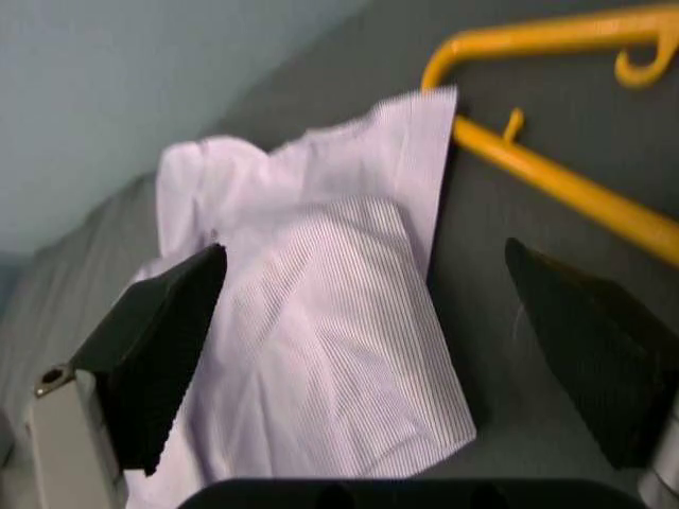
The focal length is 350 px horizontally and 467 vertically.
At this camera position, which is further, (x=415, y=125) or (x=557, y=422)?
(x=415, y=125)

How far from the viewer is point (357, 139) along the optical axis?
0.826 feet

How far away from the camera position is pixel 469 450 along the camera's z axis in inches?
6.56

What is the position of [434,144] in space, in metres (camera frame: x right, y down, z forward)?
(0.060, -0.052, 0.214)

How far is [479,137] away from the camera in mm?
197

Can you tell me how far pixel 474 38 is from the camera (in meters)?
0.218

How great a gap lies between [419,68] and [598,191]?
0.147 meters

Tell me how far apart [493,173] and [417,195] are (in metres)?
0.045

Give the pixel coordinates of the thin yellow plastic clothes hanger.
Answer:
(552,181)

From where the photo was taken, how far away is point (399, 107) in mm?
233

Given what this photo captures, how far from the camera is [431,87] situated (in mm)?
234

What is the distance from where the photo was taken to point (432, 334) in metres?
0.177

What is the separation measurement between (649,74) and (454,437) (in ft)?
0.520

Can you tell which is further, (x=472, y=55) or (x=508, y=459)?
(x=472, y=55)

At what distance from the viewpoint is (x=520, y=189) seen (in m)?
0.190

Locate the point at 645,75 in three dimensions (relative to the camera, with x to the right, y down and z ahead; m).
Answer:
(0.147, -0.065, 0.164)

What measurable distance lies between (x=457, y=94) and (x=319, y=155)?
0.348 ft

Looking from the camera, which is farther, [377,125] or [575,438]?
[377,125]
